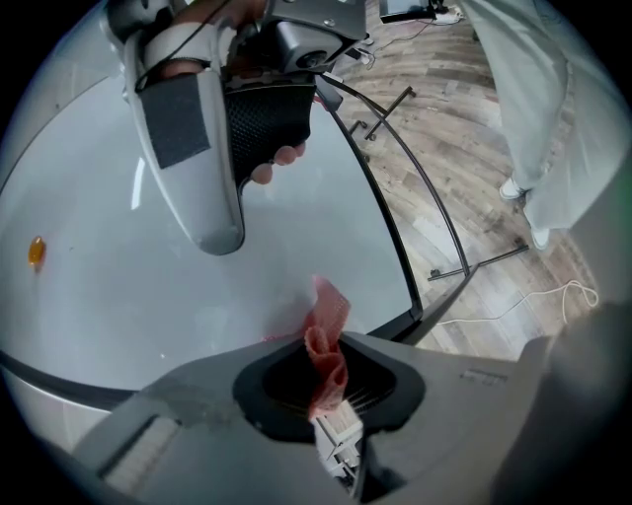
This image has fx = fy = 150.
Q: Does the surface at (x=421, y=289) or the surface at (x=371, y=144) sit farther from the camera?
A: The surface at (x=371, y=144)
Q: What distance separates the surface at (x=387, y=169) from the camera?
A: 121.5 cm
Q: How far does the camera sit from the surface at (x=390, y=135)?
A: 108.3 cm
Q: Tell me the distance from the viewpoint to the surface at (x=399, y=220).
A: 121.3 cm
Q: the depth at the surface at (x=408, y=211)?
A: 112.8 cm
Q: Report the depth value at the surface at (x=396, y=156).
A: 110.2 cm
